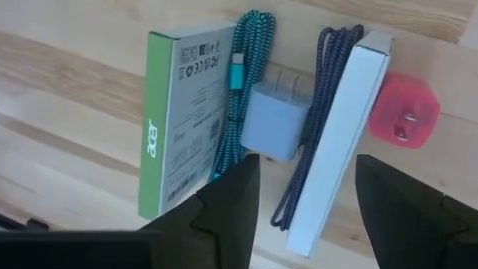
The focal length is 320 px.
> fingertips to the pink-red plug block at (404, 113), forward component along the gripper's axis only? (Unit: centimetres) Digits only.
7.4
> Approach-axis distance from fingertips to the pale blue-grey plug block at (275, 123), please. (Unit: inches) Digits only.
4.2
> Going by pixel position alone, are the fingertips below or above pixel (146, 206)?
above
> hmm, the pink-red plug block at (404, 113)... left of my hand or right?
right
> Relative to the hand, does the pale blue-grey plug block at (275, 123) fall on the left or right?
left
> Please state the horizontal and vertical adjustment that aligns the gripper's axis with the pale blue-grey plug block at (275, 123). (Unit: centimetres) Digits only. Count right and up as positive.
[-1.2, -3.0]
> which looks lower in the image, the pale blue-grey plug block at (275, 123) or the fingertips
the fingertips
